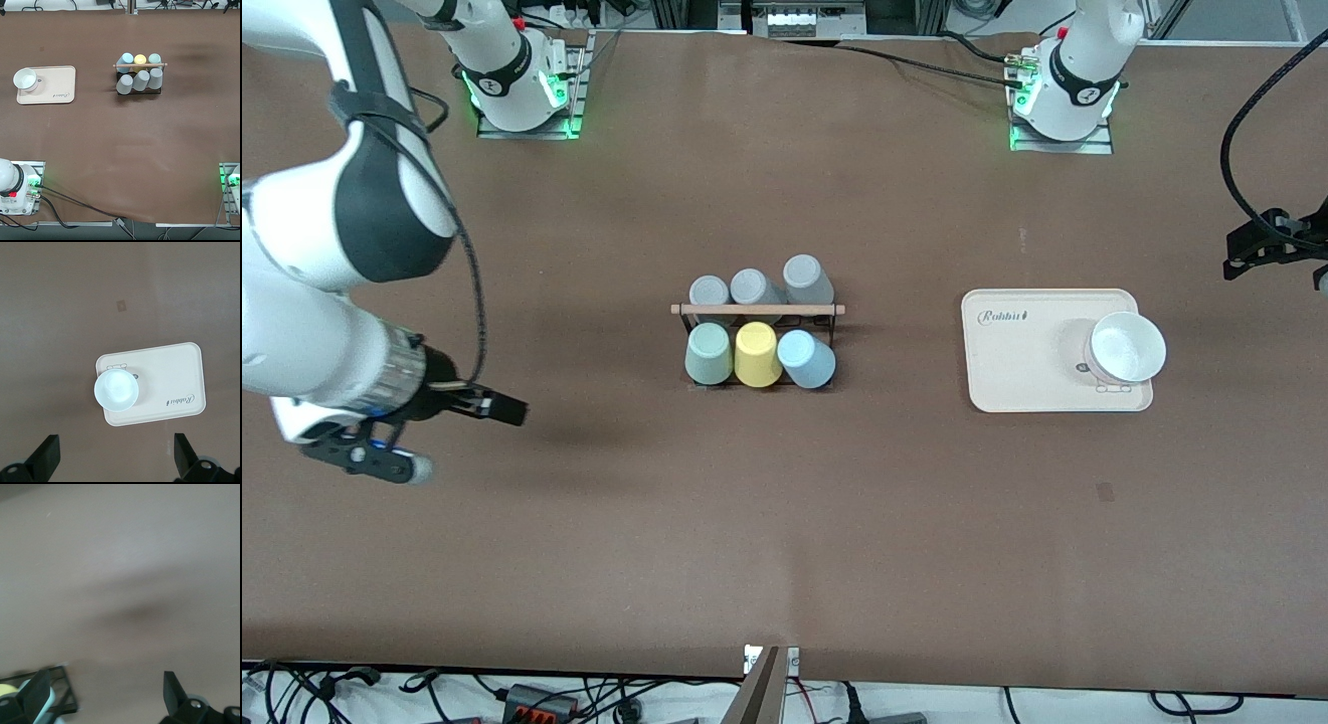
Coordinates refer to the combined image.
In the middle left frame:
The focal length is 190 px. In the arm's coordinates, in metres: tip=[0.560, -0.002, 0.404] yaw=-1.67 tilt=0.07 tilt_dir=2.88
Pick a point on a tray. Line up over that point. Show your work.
Tray: pixel (178, 377)
Where the gripper would land: (128, 363)
Offset right in the picture ≈ 0.148 m
Offset up in the picture ≈ -0.045 m
Picture right, in the arm's axes = (cos(yaw), sin(yaw)) = (cos(-1.67), sin(-1.67)) = (-0.099, -0.995)
Picture up, in the arm's axes = (-sin(yaw), cos(yaw)) = (0.995, -0.099)
Move = offset right × picture right + offset up × picture up = 0.148 × (-0.099, -0.995) + (-0.045) × (0.995, -0.099) = (-0.059, -0.143) m
Goal = tip + move = (0.560, -0.002) + (-0.059, -0.143) = (0.501, -0.145) m
Length of the move = √((-0.059)² + (-0.143)²) = 0.155 m
Lined up already (within 0.02 m)? 0.155 ≥ 0.02, so no
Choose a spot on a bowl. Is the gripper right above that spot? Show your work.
Bowl: pixel (115, 390)
Where the gripper would land: (128, 363)
Offset right in the picture ≈ -0.038 m
Offset up in the picture ≈ -0.075 m
Picture right, in the arm's axes = (cos(yaw), sin(yaw)) = (cos(-1.67), sin(-1.67)) = (-0.099, -0.995)
Picture up, in the arm's axes = (-sin(yaw), cos(yaw)) = (0.995, -0.099)
Move = offset right × picture right + offset up × picture up = -0.038 × (-0.099, -0.995) + (-0.075) × (0.995, -0.099) = (-0.071, 0.045) m
Goal = tip + move = (0.560, -0.002) + (-0.071, 0.045) = (0.489, 0.043) m
Length of the move = √((-0.071)² + 0.045²) = 0.084 m
Lined up (within 0.02 m)? 0.084 ≥ 0.02, so no
